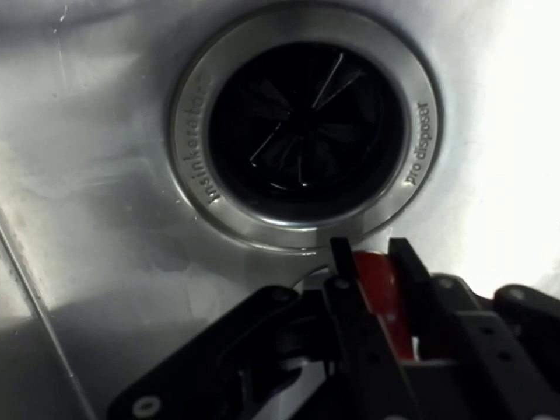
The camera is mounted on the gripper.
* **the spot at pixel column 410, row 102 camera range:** 175 millimetres
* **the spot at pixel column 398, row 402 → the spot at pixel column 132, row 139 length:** 150 millimetres
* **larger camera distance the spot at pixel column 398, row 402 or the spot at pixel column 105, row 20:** The spot at pixel column 105, row 20
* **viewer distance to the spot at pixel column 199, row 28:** 157 millimetres
